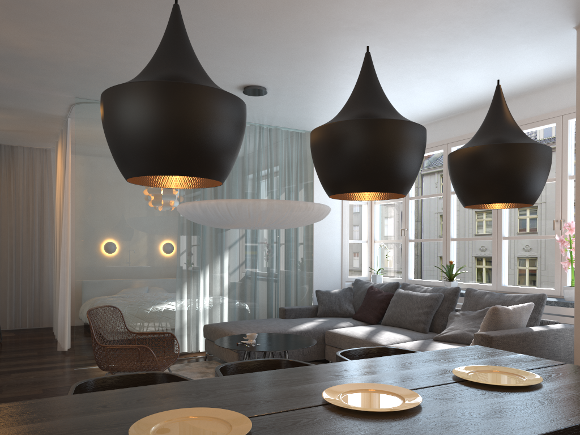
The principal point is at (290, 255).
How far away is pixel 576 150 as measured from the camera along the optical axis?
3487 millimetres

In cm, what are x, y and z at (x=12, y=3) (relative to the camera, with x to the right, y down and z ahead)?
(-176, -160, 319)

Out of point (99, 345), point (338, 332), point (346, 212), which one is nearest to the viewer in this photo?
point (99, 345)

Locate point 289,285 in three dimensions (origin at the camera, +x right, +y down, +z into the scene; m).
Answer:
(-0.01, 0.39, 6.35)

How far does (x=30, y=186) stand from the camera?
7562 mm

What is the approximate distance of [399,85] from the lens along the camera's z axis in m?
4.71

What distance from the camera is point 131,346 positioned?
4.07 metres

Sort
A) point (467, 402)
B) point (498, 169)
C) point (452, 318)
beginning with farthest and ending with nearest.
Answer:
1. point (452, 318)
2. point (498, 169)
3. point (467, 402)

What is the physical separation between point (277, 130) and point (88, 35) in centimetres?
291

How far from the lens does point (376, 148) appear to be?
5.26ft

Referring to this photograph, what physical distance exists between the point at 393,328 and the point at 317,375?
3.07m

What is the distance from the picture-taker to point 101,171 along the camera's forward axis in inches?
207

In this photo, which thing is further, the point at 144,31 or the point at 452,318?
the point at 452,318

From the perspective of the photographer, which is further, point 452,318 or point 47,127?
point 47,127

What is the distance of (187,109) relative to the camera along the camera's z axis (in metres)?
1.27

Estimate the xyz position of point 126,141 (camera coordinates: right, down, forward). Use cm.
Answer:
(-43, -30, 130)

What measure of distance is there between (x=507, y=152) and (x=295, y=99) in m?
3.52

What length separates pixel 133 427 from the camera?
57.7 inches

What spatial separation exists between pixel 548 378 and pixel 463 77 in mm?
3208

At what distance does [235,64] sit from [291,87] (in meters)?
0.75

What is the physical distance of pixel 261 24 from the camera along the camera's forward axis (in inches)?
136

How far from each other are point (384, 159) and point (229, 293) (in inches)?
178

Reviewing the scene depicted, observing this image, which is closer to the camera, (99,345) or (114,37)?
(114,37)
